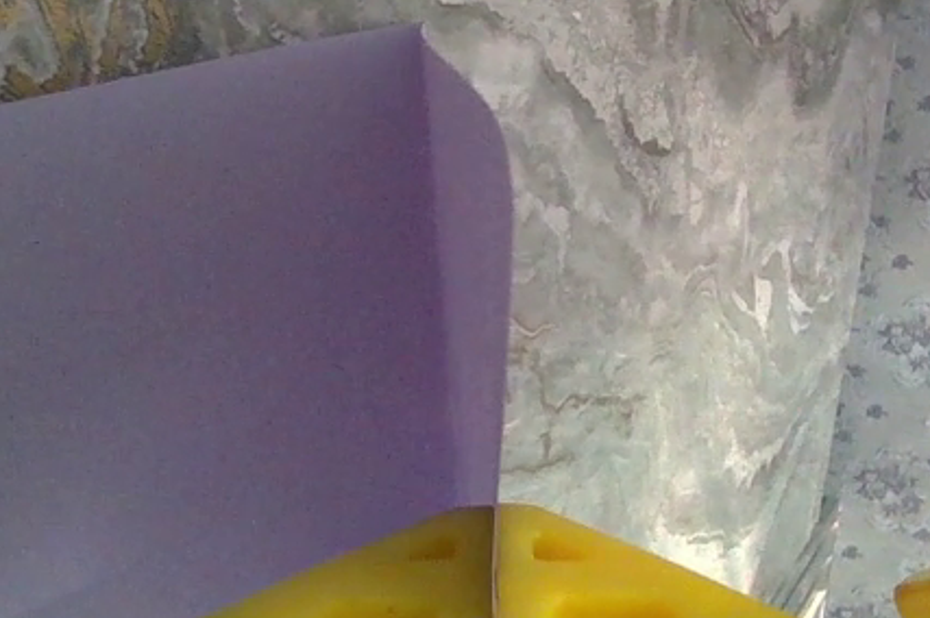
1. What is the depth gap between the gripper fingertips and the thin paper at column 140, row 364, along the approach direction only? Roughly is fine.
1 in.
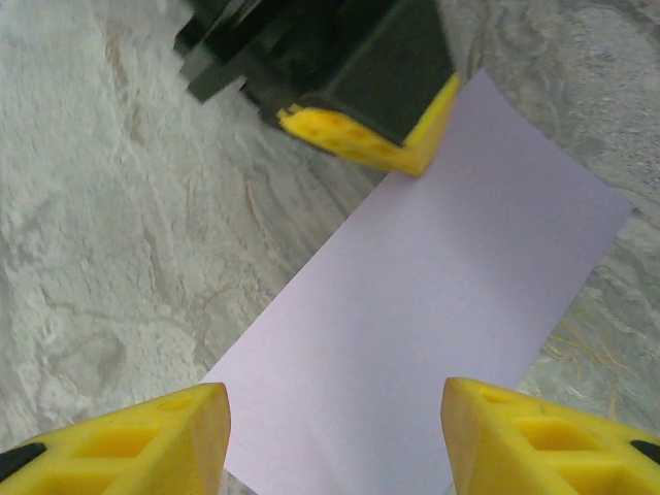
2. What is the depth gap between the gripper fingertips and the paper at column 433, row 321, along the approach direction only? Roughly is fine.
3 in.
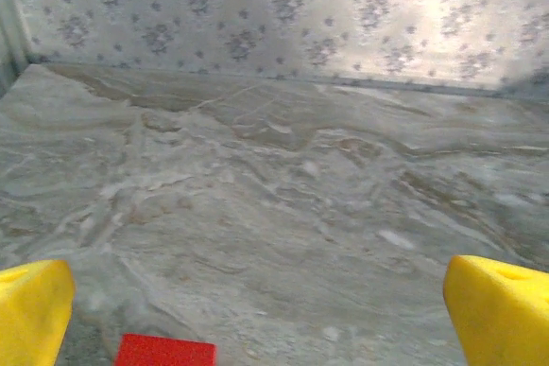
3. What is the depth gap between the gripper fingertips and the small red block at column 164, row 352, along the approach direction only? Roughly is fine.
3 in.
